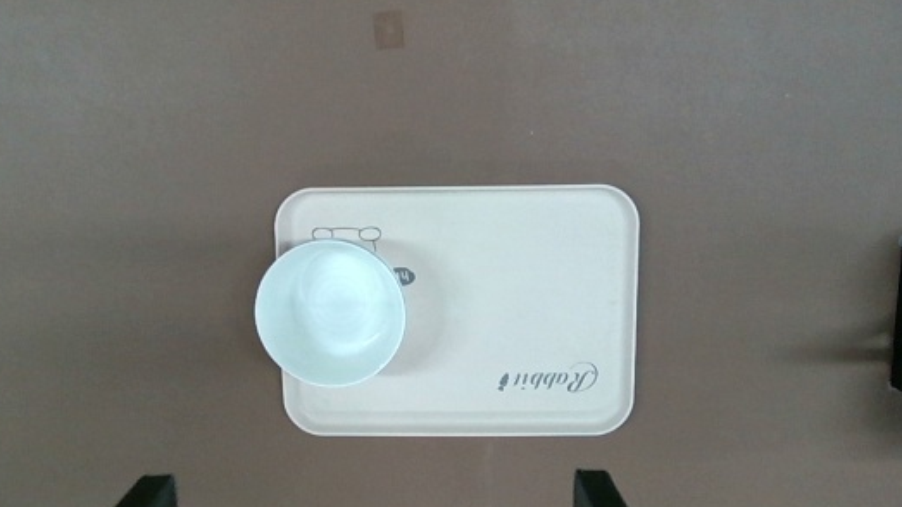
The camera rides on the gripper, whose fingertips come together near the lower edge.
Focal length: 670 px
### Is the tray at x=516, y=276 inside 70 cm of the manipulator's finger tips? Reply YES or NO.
YES

